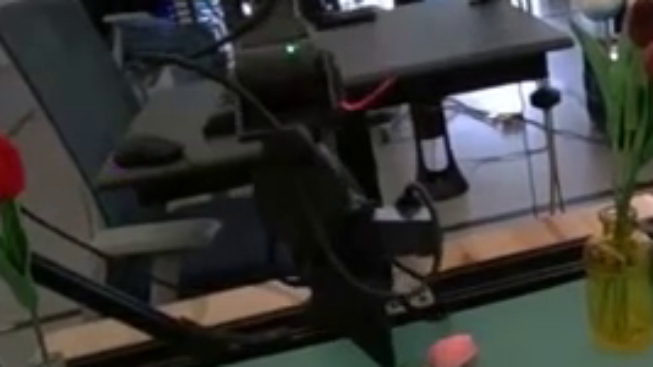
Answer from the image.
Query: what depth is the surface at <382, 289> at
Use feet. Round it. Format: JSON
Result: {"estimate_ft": 2}
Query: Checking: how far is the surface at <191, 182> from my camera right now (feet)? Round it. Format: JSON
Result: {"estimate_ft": 4}
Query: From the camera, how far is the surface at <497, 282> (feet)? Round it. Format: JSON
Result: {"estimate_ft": 3}
